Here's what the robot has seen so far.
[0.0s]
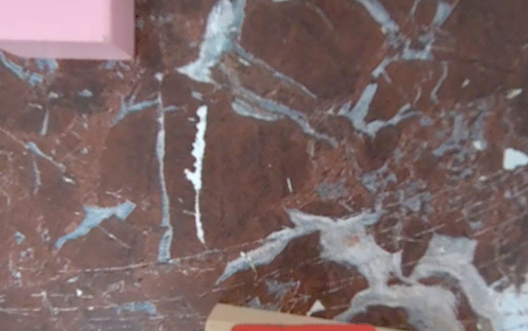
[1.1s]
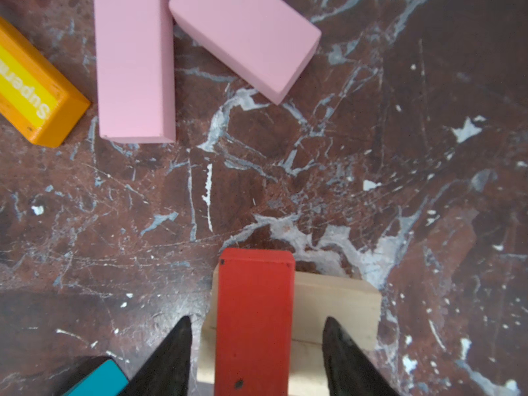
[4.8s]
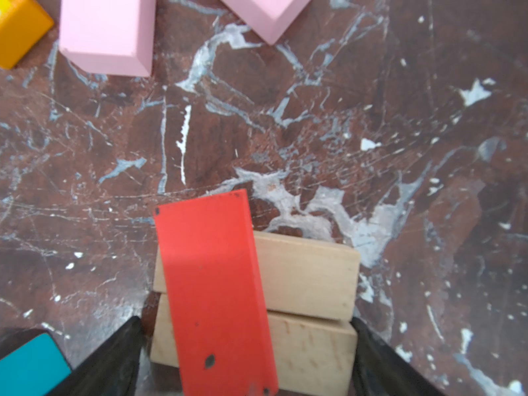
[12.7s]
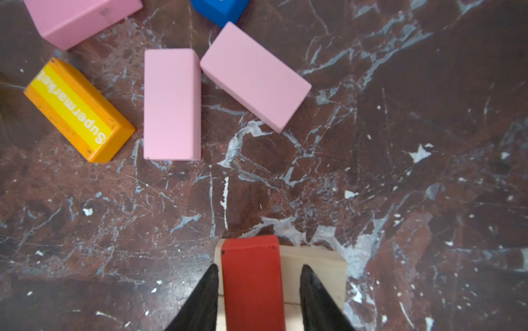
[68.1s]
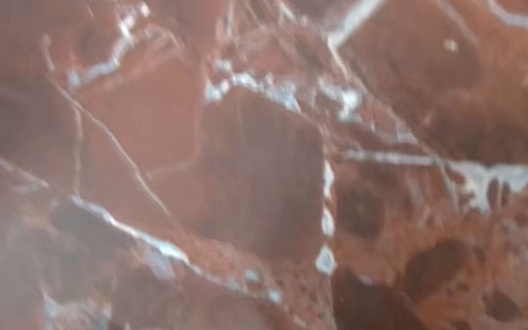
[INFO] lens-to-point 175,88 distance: 0.133 m
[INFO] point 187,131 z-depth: 0.132 m
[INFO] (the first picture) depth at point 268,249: 0.114 m
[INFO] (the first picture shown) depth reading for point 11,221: 0.119 m
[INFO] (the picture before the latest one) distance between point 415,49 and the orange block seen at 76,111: 0.211 m
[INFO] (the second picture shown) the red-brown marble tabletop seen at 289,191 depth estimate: 0.112 m
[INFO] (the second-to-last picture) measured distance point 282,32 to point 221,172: 0.094 m
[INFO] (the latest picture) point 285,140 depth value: 0.121 m
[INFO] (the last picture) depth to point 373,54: 0.111 m
